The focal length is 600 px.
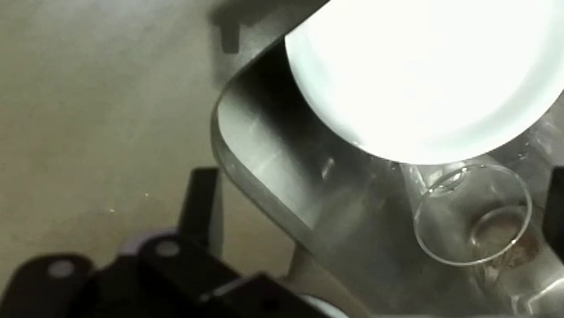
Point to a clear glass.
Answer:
[472, 217]

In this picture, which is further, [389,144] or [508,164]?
[508,164]

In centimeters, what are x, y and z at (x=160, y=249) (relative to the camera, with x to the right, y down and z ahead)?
(-2.3, 1.7, 11.5)

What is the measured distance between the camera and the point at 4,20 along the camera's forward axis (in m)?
0.204

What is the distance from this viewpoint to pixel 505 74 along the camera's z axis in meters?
0.353

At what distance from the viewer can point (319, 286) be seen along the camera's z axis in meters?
0.267

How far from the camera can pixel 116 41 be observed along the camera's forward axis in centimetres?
20.8

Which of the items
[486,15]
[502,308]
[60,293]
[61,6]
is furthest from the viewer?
[502,308]

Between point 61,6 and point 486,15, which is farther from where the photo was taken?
point 486,15

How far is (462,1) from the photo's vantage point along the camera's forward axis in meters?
0.338

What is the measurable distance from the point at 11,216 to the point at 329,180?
21.2cm

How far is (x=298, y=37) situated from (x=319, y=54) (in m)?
0.016

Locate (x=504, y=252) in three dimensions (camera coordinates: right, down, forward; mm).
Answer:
(166, 70, 455)

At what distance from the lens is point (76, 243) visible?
0.251 metres

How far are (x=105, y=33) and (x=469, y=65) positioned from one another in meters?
0.226

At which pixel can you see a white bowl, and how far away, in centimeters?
(452, 34), 34.7 centimeters

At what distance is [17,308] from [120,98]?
0.131m

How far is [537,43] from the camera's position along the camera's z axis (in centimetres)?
34.3

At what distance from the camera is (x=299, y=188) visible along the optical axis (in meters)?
0.391
